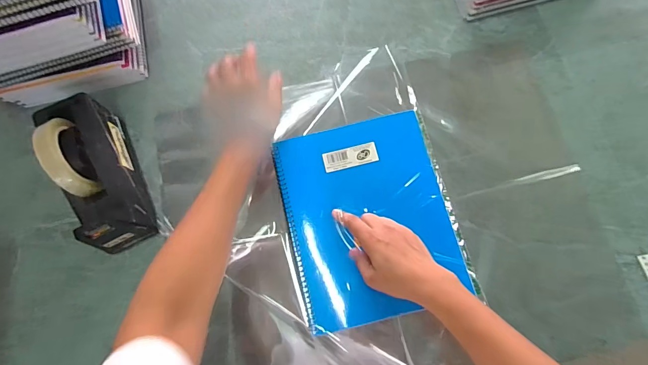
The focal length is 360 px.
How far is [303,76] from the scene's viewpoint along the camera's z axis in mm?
575

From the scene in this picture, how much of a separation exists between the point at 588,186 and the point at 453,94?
0.744 ft

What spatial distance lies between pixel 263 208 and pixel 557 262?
421 millimetres

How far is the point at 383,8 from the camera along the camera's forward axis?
610 mm

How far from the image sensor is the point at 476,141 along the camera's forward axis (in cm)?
50.7

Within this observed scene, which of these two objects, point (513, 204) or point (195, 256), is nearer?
point (195, 256)

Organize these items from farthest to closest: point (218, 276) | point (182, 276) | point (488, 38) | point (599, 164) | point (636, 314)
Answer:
point (488, 38)
point (599, 164)
point (636, 314)
point (218, 276)
point (182, 276)

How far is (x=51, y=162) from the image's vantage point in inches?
16.81

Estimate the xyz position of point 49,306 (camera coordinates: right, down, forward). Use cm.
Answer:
(-39.2, 17.7, 51.0)

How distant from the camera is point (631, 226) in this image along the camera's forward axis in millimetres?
485

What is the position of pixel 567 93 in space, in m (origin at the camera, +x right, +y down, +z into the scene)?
(0.376, -0.137, 0.550)

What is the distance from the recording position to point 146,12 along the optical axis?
624 mm

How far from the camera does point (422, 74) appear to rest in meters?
0.569

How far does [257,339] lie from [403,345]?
9.19 inches

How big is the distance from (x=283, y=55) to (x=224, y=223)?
332mm

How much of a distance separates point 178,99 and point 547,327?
0.631 meters

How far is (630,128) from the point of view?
1.765ft

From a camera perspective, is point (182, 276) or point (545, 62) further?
point (545, 62)

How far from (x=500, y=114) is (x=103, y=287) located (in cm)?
64.9

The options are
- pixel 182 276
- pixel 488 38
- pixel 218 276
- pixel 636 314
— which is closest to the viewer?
pixel 182 276

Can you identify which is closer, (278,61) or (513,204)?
(513,204)

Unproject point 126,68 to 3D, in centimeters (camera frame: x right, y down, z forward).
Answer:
(-31.1, -17.9, 56.1)

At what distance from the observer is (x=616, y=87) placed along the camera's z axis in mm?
543
